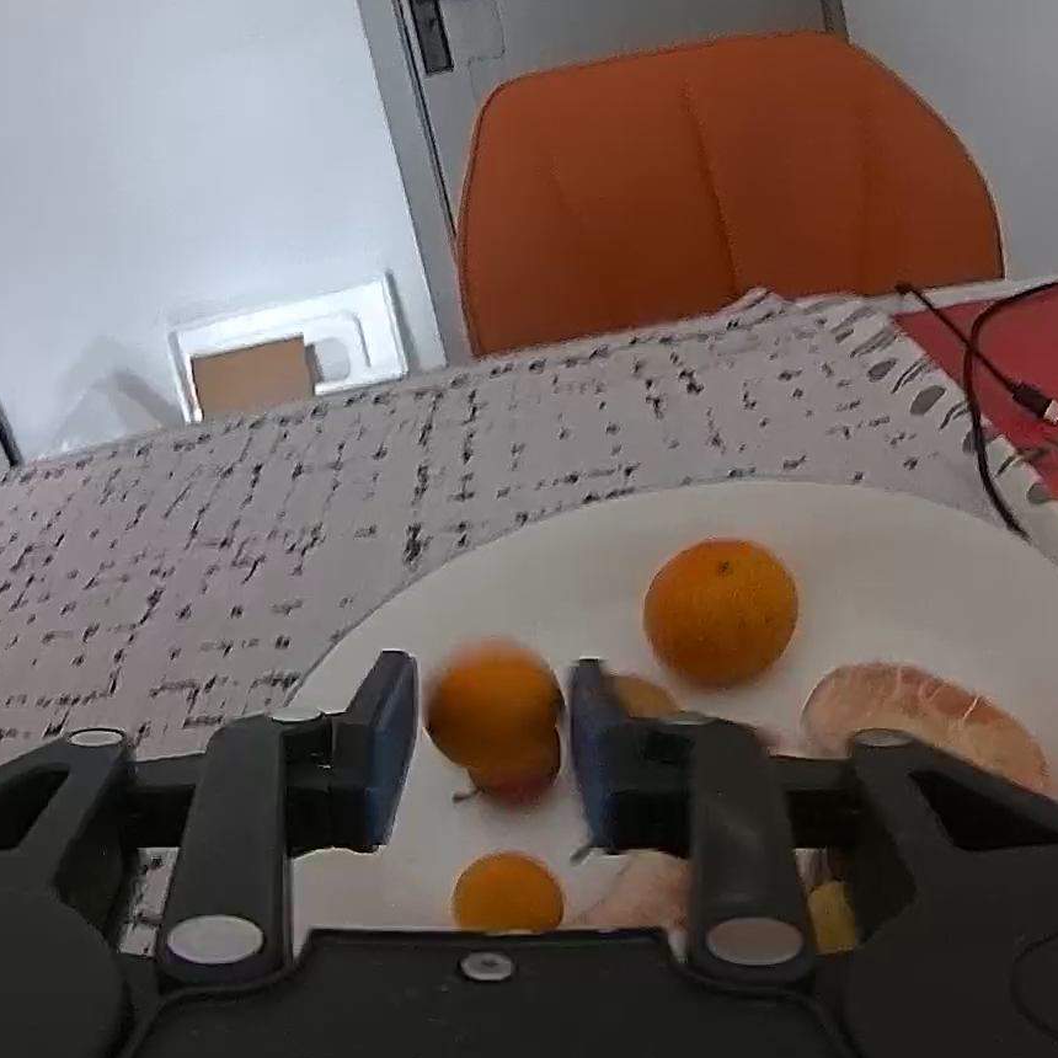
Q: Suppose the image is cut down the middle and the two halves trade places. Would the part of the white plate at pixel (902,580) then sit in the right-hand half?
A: No.
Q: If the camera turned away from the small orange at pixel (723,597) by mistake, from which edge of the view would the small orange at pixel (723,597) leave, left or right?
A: Right.
